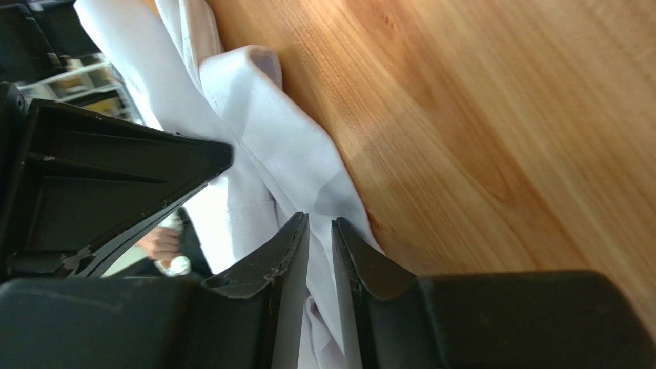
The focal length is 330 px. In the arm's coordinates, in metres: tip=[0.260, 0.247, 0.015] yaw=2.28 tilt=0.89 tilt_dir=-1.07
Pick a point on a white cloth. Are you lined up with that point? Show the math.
White cloth: at (208, 90)
Spot straight below the gripper: (322, 221)
Offset right in the image: about -0.050 m
Offset up in the image: about 0.051 m
Image right, in the arm's axes = (cos(yaw), sin(yaw)) = (cos(2.28), sin(2.28)) = (-0.651, 0.759)
Image up, in the arm's axes = (-sin(yaw), cos(yaw)) = (-0.759, -0.651)
Move = offset right * image right + offset up * image up = -0.050 * (-0.651, 0.759) + 0.051 * (-0.759, -0.651) = (-0.006, -0.071) m
New position = tip + move = (0.260, 0.247) + (-0.006, -0.071) = (0.254, 0.176) m
Distance to move = sqrt((-0.006)^2 + (-0.071)^2) = 0.071 m
Lined up (within 0.02 m)? 0.071 >= 0.02, so no
